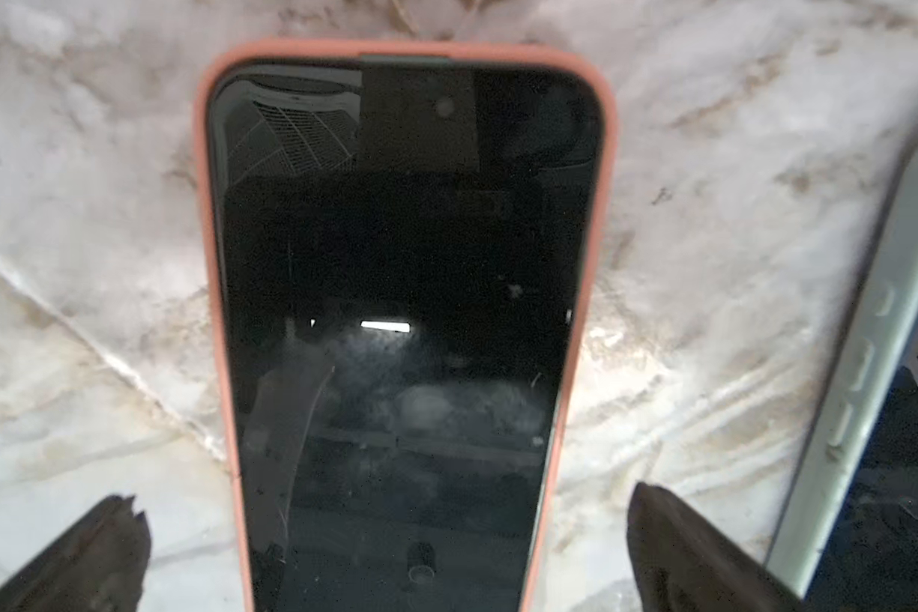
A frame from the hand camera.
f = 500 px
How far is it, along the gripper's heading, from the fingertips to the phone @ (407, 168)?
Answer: The phone @ (407, 168) is 2.2 cm ahead.
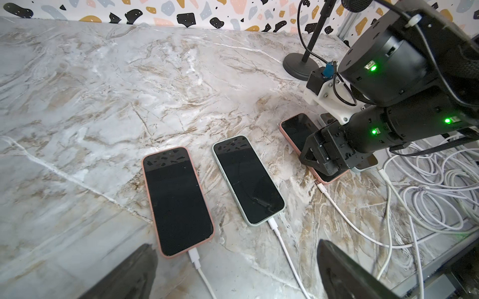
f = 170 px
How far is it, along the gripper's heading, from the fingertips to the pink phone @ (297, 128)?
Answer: The pink phone @ (297, 128) is 27.7 cm ahead.
